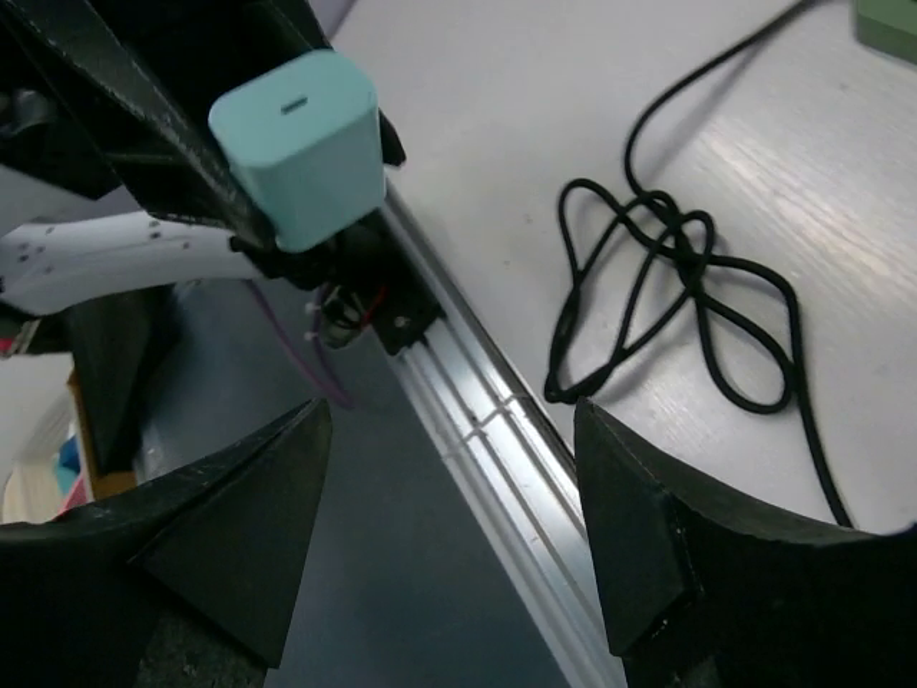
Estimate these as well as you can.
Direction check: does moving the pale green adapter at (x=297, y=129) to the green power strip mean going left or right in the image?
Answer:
right
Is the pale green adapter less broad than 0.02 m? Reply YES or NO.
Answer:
NO
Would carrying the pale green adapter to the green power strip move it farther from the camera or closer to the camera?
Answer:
farther
